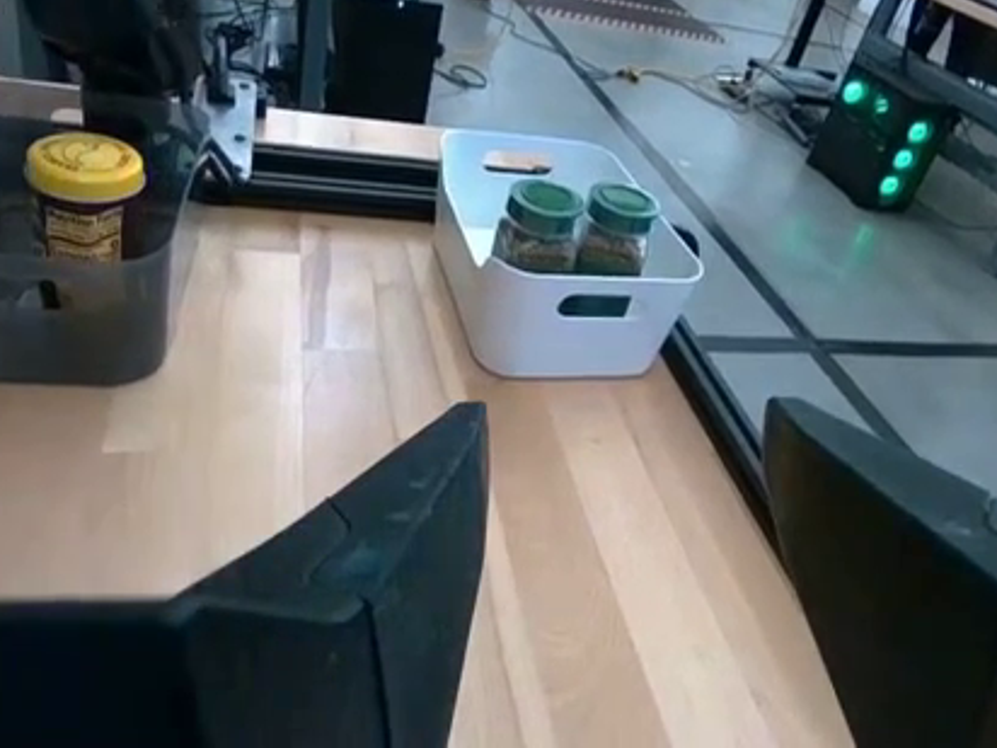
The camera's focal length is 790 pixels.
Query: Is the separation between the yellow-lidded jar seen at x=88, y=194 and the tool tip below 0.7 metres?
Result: Yep
